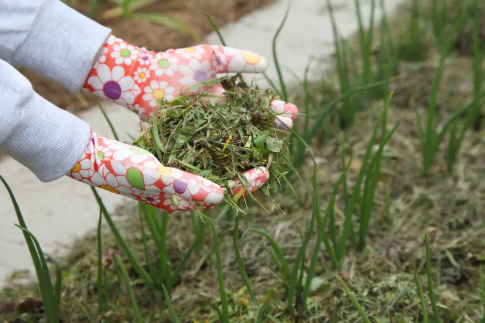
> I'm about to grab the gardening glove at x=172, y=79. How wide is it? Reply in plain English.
To grasp the gardening glove at x=172, y=79, the gripper must open about 10.9 centimetres.
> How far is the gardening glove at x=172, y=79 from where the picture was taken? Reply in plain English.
From the viewpoint of this photo, the gardening glove at x=172, y=79 is 75.1 centimetres away.
